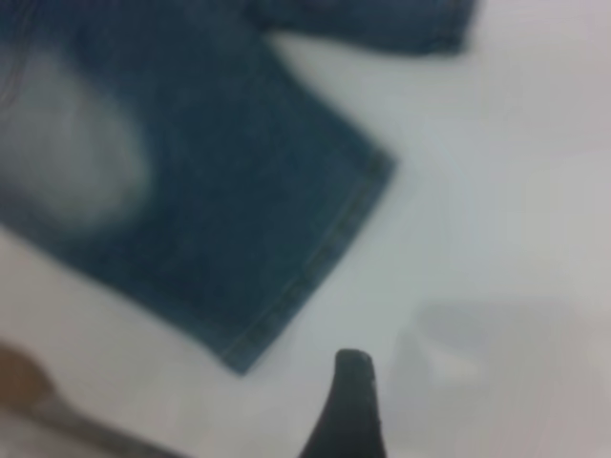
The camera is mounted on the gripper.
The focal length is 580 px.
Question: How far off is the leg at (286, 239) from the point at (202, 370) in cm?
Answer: 9.7

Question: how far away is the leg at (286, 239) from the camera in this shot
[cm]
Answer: 36.5

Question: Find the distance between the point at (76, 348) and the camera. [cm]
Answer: 37.7

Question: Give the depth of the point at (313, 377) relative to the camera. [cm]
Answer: 35.5

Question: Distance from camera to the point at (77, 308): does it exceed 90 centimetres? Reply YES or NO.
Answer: NO.

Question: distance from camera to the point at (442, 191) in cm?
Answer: 36.0

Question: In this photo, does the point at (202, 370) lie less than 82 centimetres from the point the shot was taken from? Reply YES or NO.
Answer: YES.

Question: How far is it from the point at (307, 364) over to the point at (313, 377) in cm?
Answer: 0.8

